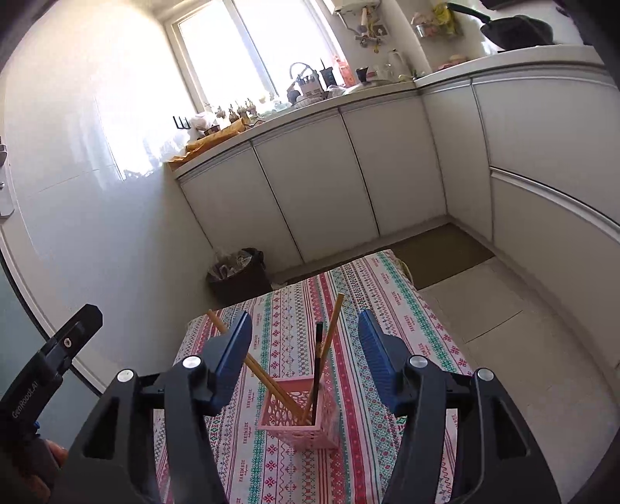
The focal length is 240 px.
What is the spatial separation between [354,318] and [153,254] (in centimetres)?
70.8

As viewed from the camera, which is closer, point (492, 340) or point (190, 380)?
point (190, 380)

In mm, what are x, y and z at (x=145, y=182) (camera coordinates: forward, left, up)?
(765, 642, 295)

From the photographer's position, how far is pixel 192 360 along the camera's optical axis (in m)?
0.07

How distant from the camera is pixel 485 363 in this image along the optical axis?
50.2 cm

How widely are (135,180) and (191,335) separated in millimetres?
621

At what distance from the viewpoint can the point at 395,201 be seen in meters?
1.09

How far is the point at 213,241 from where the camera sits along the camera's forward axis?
3.820 ft

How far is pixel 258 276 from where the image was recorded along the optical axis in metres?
1.02

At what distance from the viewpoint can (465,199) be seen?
2.908 feet

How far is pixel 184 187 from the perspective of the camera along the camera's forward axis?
1.02 m

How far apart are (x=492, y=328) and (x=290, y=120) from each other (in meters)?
1.11

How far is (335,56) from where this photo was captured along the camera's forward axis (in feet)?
3.99

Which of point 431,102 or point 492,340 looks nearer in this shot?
point 492,340

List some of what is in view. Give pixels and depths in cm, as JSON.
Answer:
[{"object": "pink basket", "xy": [300, 417], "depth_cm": 26.6}]

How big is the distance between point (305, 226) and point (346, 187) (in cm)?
27.2

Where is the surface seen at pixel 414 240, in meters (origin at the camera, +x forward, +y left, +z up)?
(1.185, -0.578, 0.086)

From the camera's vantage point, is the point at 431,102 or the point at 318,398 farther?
the point at 431,102
